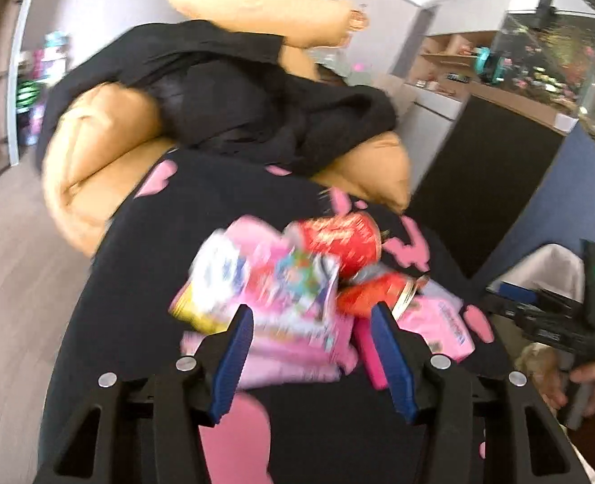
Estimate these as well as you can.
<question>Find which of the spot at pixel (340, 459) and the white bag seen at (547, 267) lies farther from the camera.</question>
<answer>white bag seen at (547, 267)</answer>
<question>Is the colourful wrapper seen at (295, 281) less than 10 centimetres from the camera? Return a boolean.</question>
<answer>false</answer>
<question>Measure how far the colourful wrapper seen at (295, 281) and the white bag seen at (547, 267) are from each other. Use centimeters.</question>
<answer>65.9</answer>
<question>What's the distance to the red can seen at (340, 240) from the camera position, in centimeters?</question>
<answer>26.2</answer>
